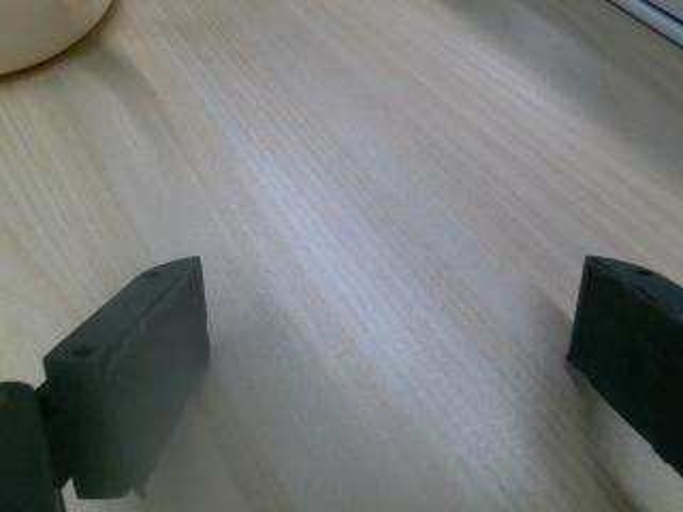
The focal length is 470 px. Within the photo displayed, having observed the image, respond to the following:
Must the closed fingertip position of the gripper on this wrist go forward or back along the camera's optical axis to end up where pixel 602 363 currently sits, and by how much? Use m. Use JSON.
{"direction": "back", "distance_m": 0.032}

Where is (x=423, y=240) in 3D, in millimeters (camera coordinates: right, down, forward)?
(21, -4, 115)

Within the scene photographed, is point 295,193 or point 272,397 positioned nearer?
point 272,397

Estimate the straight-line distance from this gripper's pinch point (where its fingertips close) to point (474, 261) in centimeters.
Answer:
2.2

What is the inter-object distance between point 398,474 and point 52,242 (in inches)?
3.90

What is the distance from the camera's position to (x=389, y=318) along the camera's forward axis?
4.16 inches

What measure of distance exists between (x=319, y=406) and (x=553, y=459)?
48mm

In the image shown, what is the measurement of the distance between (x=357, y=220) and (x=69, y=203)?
0.076 metres

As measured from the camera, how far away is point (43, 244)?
116mm

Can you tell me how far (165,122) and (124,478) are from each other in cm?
10.2

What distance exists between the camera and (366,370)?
0.100 meters

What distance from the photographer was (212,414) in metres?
0.096

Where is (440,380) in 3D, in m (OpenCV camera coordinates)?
(0.021, 0.027, 0.099)

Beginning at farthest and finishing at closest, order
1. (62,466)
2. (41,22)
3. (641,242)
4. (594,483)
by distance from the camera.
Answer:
(41,22), (641,242), (594,483), (62,466)

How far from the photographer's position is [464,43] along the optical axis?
15.1cm

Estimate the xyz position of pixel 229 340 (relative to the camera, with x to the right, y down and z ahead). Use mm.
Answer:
(-25, 19, 104)

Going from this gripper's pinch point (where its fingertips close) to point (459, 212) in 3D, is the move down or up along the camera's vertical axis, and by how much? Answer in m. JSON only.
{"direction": "up", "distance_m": 0.018}

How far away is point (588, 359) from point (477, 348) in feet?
0.072

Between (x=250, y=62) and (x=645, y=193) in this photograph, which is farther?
(x=250, y=62)

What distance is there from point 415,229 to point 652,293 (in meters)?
0.057

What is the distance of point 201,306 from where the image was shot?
0.284ft

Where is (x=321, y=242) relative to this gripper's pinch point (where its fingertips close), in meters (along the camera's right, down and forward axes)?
(-0.016, -0.010, 0.003)

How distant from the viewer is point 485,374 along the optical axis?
9.9cm

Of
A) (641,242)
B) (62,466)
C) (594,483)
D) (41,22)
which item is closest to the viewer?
(62,466)

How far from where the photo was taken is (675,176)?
124mm

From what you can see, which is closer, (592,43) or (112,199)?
(112,199)

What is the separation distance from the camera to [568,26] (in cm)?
15.4
